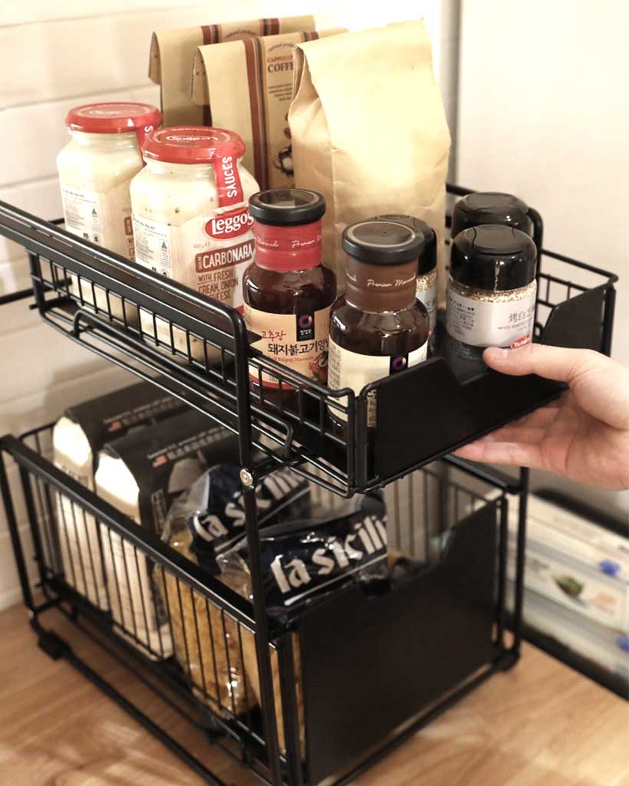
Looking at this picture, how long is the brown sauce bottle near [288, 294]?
5.6 inches or so.
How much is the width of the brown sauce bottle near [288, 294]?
2.4 inches
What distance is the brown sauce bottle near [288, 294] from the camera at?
Maybe 37.0 inches.
